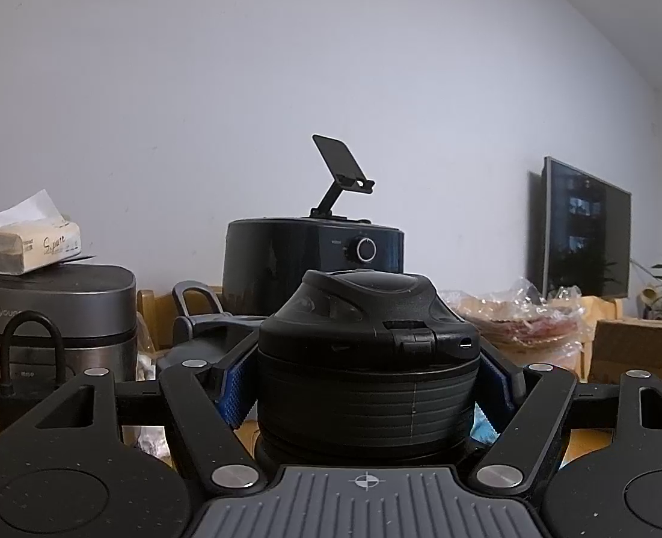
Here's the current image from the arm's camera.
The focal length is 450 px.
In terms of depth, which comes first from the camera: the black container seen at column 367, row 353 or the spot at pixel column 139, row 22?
black container seen at column 367, row 353
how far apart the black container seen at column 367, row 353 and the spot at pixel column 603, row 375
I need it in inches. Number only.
24.0
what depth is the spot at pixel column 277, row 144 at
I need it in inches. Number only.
40.3
